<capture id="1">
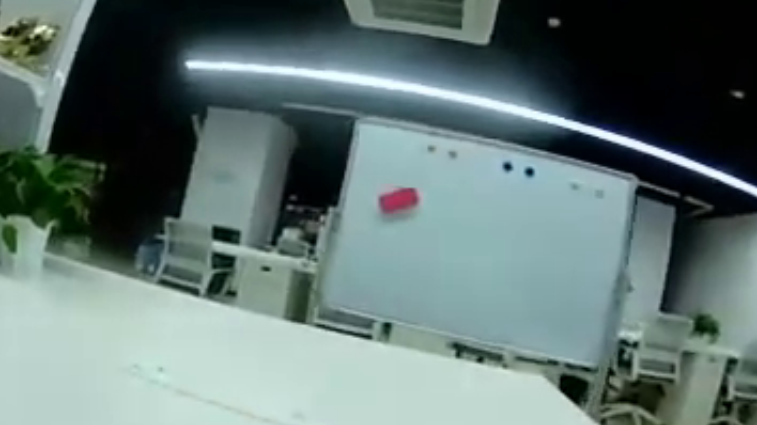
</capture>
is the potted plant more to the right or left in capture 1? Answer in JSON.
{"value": "left"}

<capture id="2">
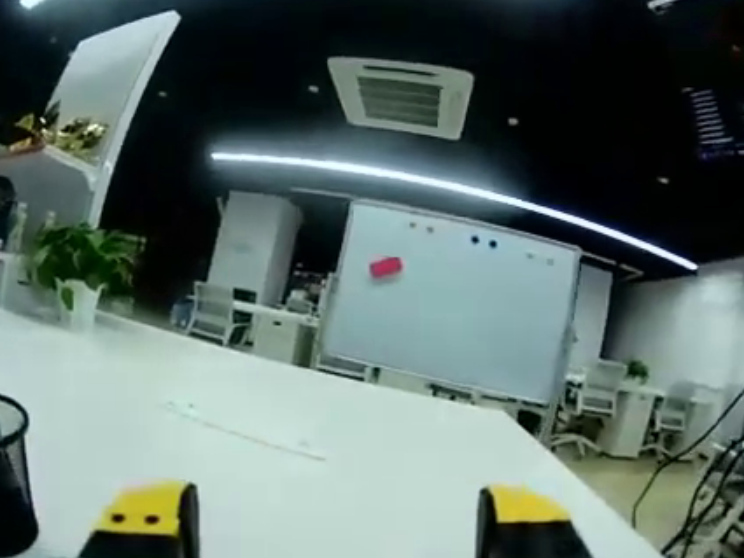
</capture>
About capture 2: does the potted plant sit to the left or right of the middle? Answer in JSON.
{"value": "left"}

